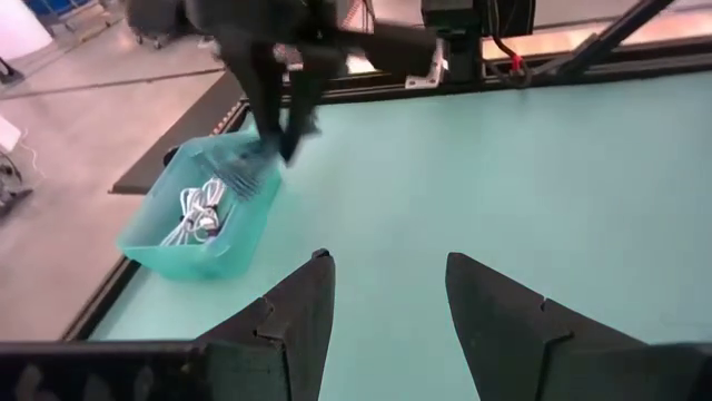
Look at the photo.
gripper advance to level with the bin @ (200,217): 12 in
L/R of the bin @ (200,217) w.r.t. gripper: left
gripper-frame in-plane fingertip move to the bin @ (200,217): 8 in to the left, then 4 in down
